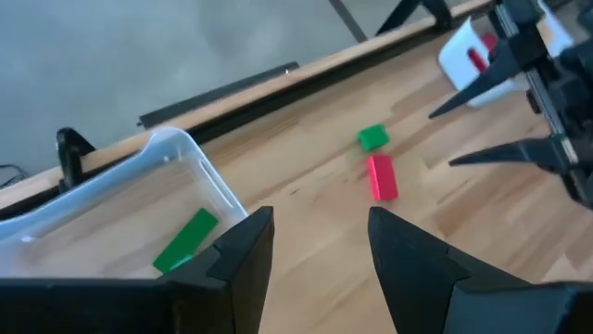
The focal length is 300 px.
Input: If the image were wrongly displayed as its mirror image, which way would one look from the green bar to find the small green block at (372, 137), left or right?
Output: left
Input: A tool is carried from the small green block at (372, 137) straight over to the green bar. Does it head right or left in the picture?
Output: left
